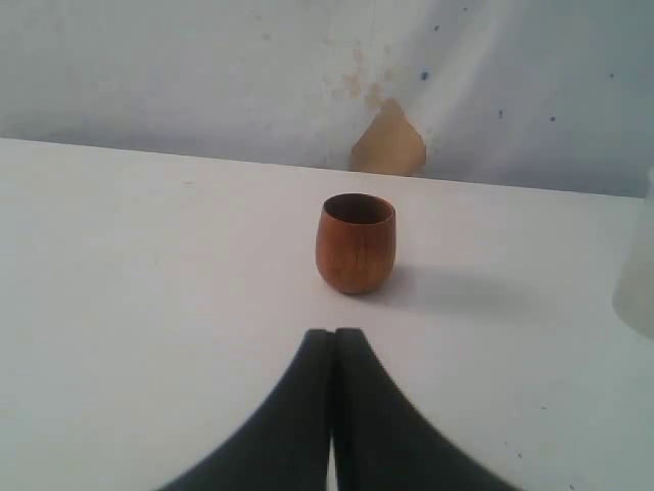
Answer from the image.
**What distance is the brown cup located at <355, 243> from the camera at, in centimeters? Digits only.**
42.2

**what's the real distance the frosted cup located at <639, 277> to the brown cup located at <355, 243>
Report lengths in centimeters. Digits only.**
24.4

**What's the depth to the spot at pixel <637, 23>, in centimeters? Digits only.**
62.4

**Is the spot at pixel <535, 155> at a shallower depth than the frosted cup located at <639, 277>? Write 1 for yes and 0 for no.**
0

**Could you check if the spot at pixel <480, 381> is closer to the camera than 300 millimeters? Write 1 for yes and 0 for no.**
0

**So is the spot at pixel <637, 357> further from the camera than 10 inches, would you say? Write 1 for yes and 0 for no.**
1

